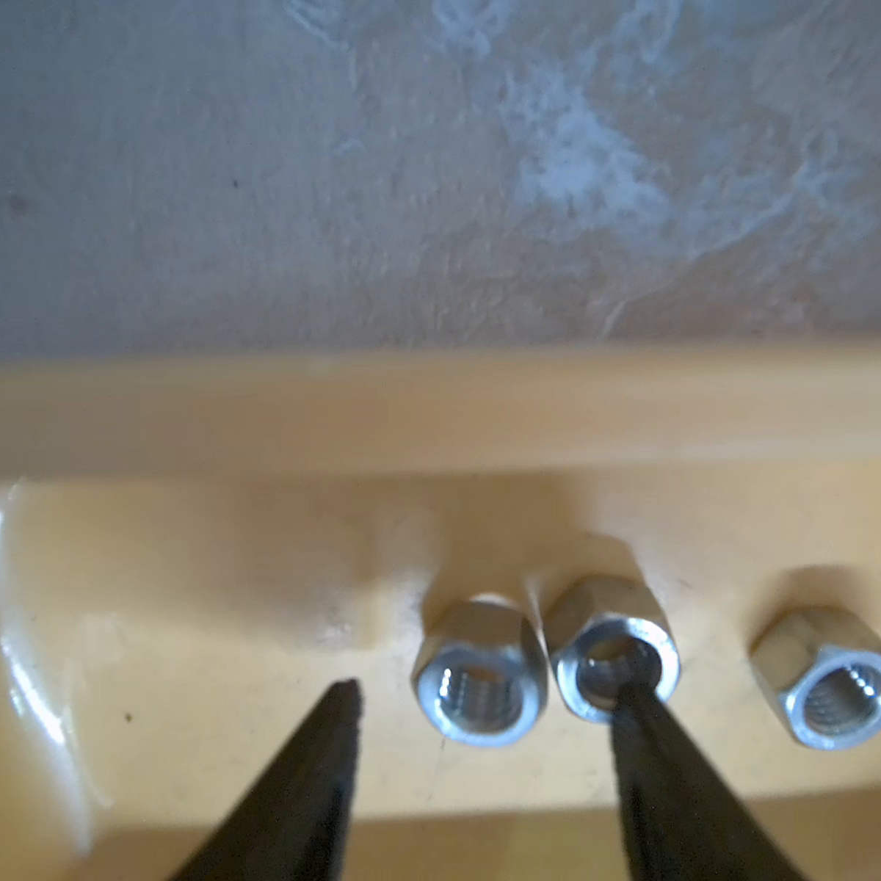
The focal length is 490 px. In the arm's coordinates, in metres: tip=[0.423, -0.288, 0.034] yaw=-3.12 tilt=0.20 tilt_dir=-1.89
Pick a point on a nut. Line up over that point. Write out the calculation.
Nut: pixel (821, 662)
Spot straight below the gripper: (499, 708)
Error right in the picture ≈ 0.061 m
Error up in the picture ≈ 0.008 m
Picture right, in the arm's axes = (cos(yaw), sin(yaw)) = (cos(-3.12), sin(-3.12)) = (-1.000, -0.022)
Picture up, in the arm's axes = (-sin(yaw), cos(yaw)) = (0.022, -1.000)
Move = error right × picture right + error up × picture up = 0.061 × (-1.000, -0.022) + 0.008 × (0.022, -1.000) = (-0.061, -0.009) m
Goal = tip + move = (0.423, -0.288) + (-0.061, -0.009) = (0.362, -0.297) m
Length of the move = √((-0.061)² + (-0.009)²) = 0.062 m
Lined up already (within 0.02 m)? 0.062 ≥ 0.02, so no
